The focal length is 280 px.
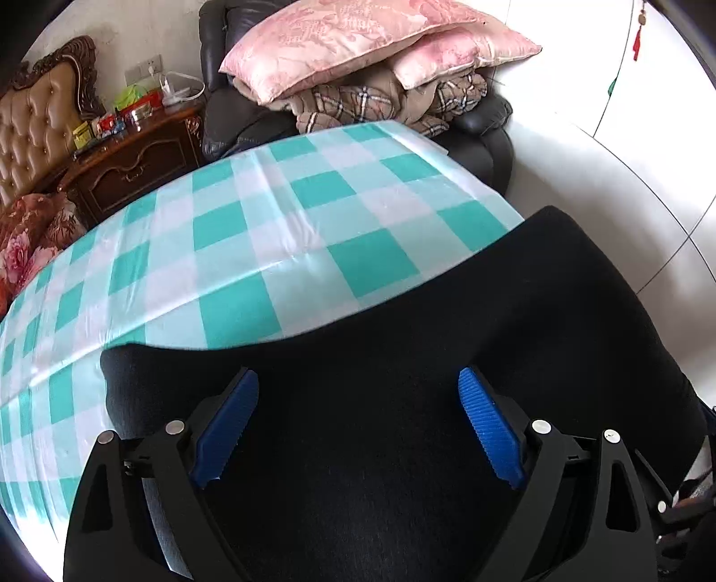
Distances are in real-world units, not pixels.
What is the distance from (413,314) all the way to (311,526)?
109 mm

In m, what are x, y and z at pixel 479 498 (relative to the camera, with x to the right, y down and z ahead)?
(0.052, 0.088, 0.088)

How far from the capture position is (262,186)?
10.92 inches

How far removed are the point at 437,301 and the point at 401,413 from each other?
54mm

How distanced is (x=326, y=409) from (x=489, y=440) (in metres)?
0.067

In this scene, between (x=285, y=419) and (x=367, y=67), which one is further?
(x=367, y=67)

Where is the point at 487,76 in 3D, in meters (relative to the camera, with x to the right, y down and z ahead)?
(0.448, -0.773, 0.654)

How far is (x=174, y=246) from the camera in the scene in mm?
227

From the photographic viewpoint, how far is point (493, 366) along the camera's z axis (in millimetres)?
115

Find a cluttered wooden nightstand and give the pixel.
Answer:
[134,156]

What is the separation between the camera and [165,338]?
0.174m

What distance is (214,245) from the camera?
228mm

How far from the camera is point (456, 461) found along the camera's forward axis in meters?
0.097

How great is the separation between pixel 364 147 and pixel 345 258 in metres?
0.202

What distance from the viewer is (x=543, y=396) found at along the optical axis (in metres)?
0.105

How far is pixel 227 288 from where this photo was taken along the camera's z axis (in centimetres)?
20.2

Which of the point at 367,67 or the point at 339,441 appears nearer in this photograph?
the point at 339,441

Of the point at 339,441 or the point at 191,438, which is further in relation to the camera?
the point at 339,441
